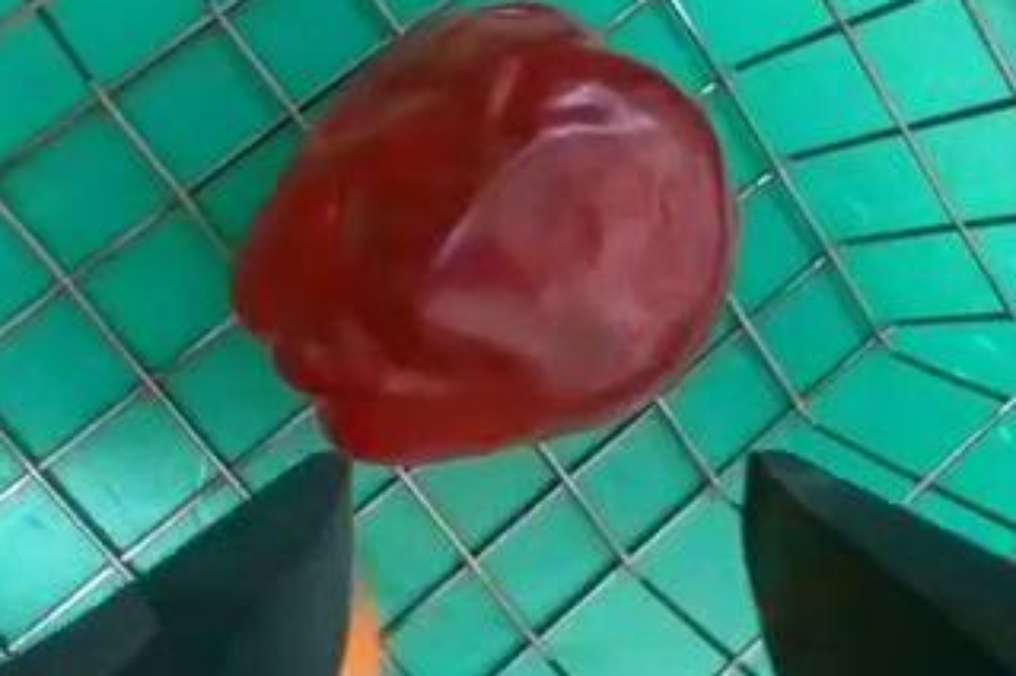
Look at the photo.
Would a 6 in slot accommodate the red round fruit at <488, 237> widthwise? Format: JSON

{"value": true}

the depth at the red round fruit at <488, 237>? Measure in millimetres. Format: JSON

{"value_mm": 154}

